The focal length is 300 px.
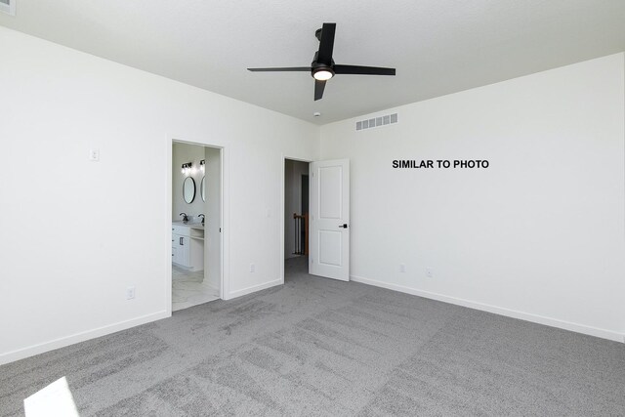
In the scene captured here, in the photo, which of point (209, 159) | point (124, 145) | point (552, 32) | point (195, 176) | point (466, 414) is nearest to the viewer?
point (466, 414)

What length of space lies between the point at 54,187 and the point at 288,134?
3109mm

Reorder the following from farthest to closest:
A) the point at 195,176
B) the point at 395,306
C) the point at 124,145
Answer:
the point at 195,176 > the point at 395,306 > the point at 124,145

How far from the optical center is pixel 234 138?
410 cm

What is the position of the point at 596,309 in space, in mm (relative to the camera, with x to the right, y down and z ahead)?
(2873, 1019, 3002)

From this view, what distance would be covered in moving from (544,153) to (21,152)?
5078mm

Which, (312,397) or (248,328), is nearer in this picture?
(312,397)

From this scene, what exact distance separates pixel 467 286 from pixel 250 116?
3.74 meters

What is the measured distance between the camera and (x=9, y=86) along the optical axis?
8.04 feet

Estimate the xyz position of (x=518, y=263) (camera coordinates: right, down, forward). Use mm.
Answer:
(2389, 636, 3445)

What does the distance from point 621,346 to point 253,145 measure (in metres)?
4.63

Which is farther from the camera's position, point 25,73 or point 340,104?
point 340,104

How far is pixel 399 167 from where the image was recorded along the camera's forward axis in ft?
14.6

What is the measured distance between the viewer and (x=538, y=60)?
117 inches

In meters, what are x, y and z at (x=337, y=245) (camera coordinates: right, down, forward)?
(0.42, 0.63, 5.05)

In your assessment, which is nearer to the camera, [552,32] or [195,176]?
[552,32]

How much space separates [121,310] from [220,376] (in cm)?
154

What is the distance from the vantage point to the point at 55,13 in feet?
7.39

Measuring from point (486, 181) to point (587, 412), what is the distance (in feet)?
8.02

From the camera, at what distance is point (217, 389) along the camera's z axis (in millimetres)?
2104

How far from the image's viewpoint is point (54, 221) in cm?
268

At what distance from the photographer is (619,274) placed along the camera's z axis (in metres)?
2.91

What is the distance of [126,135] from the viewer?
3.11 meters
